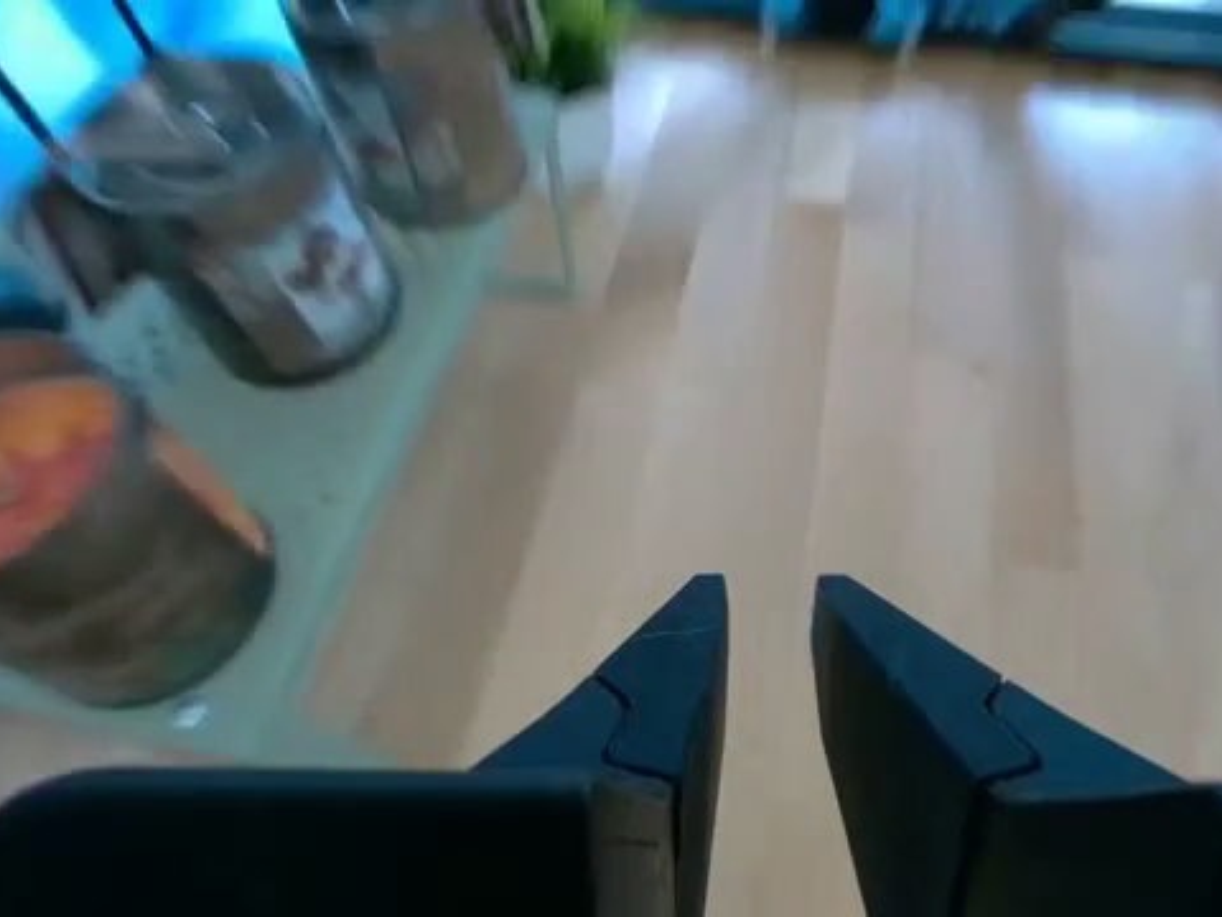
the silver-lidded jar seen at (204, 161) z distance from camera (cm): 25.6
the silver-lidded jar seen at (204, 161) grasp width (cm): 6.8
